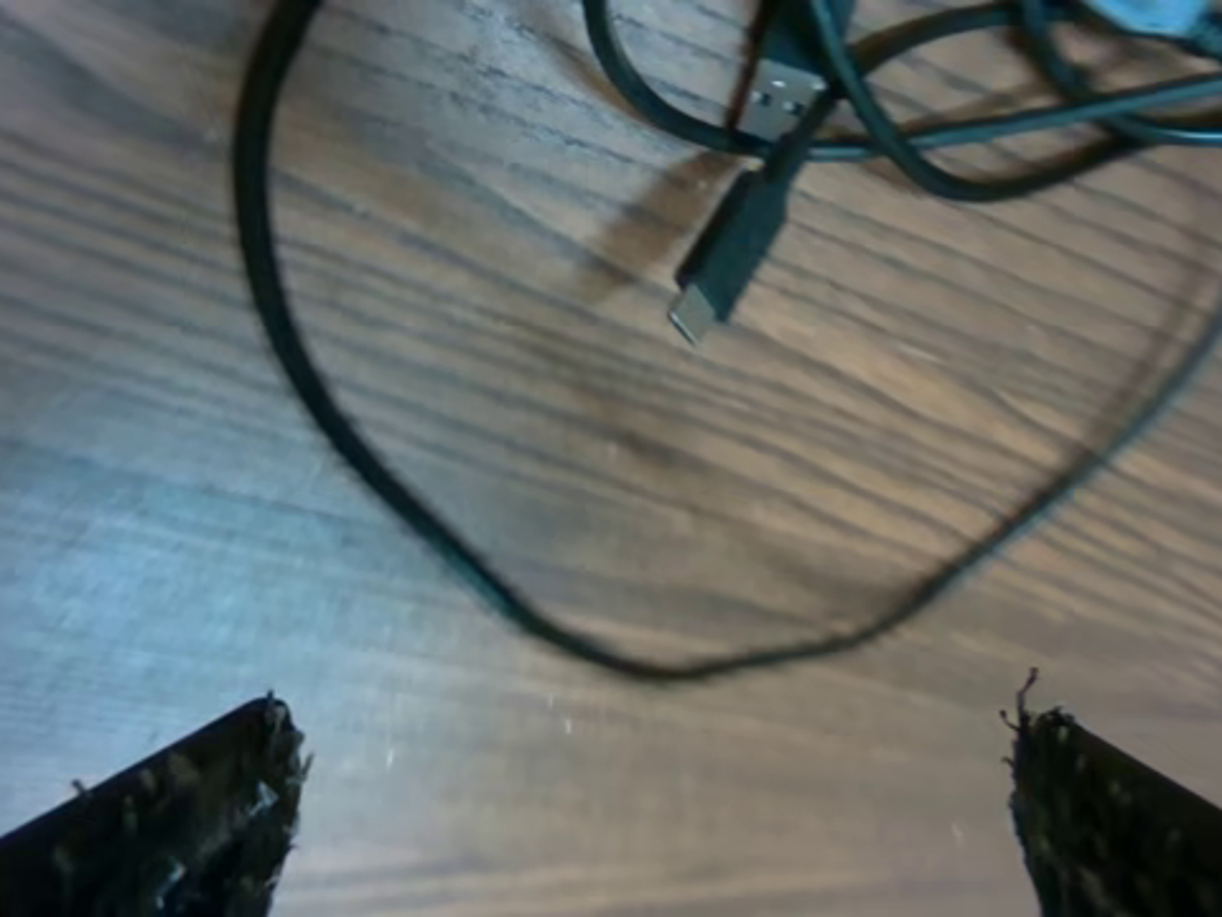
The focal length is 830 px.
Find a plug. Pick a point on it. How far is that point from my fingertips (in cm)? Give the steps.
Where the fingertips would meet: at (661, 753), depth ≈ 9.5 cm
Plug: at (787, 72), depth ≈ 15.3 cm
Forward = object depth − fingertip depth = 15.3 − 9.5 = 5.8 cm
Right of the fingertips ≈ 2.3 cm
Down from the fingertips ≈ -10.5 cm
Straight-line distance = √(forward² + right² + down²) = √(5.8² + 2.3² + (-10.5)²) = 12.2 cm
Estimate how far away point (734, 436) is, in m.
0.18
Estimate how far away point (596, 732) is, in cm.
21.1
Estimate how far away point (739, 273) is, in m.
0.15
